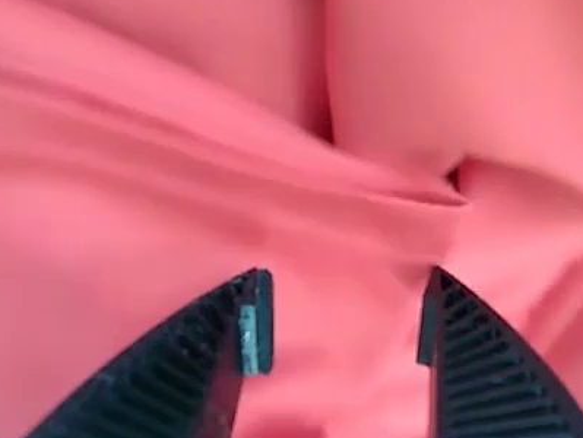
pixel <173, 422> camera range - 93 mm
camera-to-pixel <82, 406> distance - 94 mm
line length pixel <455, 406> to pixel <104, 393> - 50 mm
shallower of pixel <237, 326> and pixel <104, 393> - pixel <104, 393>
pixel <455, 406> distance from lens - 94 mm
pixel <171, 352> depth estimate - 107 mm
